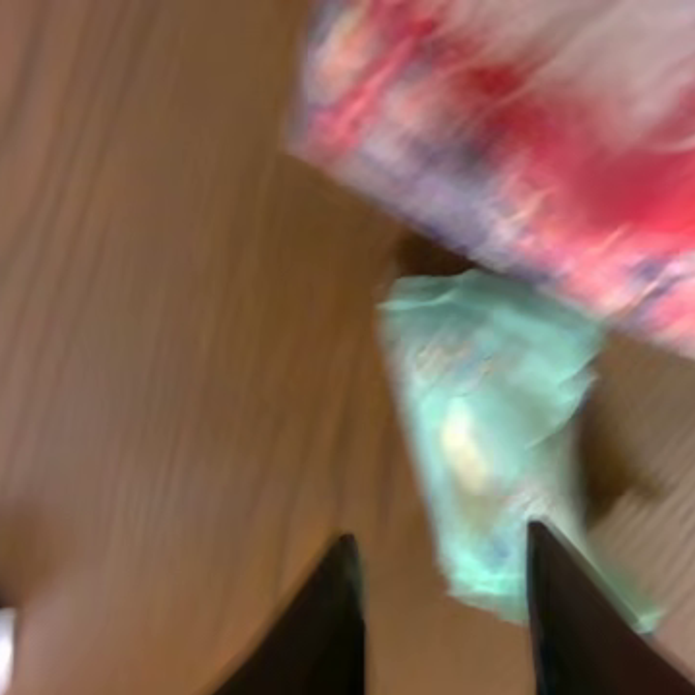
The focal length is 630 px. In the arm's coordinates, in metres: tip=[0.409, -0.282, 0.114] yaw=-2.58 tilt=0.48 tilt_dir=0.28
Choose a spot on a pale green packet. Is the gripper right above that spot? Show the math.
Pale green packet: pixel (490, 347)
Spot straight below the gripper: (569, 392)
Offset right in the picture ≈ -0.024 m
Offset up in the picture ≈ 0.009 m
Picture right, in the arm's axes = (cos(yaw), sin(yaw)) = (cos(-2.58), sin(-2.58)) = (-0.846, -0.533)
Picture up, in the arm's axes = (-sin(yaw), cos(yaw)) = (0.533, -0.846)
Move = offset right × picture right + offset up × picture up = -0.024 × (-0.846, -0.533) + 0.009 × (0.533, -0.846) = (0.025, 0.005) m
Goal = tip + move = (0.409, -0.282) + (0.025, 0.005) = (0.434, -0.277) m
Length of the move = √(0.025² + 0.005²) = 0.025 m
Lined up (within 0.02 m)? 0.025 ≥ 0.02, so no
